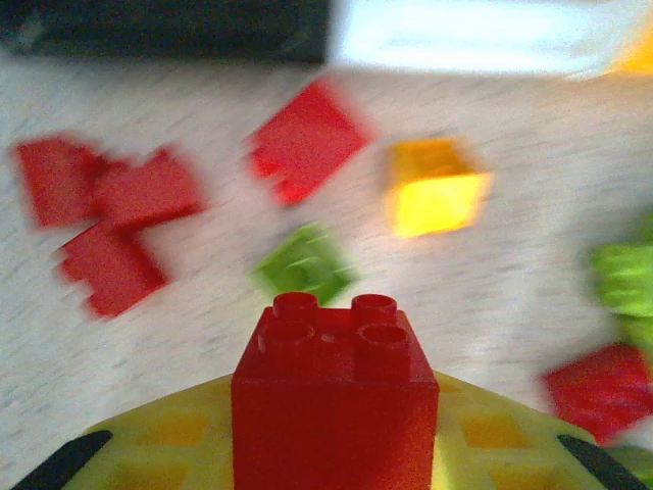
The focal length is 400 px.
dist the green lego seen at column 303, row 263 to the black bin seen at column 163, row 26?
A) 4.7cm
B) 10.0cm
B)

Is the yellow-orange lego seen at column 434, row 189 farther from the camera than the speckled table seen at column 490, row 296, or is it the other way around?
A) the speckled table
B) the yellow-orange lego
A)

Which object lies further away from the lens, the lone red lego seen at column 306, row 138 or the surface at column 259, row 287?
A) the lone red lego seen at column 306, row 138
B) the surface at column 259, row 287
B)

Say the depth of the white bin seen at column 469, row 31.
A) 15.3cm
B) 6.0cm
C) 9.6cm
A)

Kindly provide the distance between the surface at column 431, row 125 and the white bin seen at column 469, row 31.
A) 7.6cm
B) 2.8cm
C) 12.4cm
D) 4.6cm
D)

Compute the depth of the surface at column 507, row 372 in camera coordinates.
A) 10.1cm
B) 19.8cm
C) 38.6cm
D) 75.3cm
B)

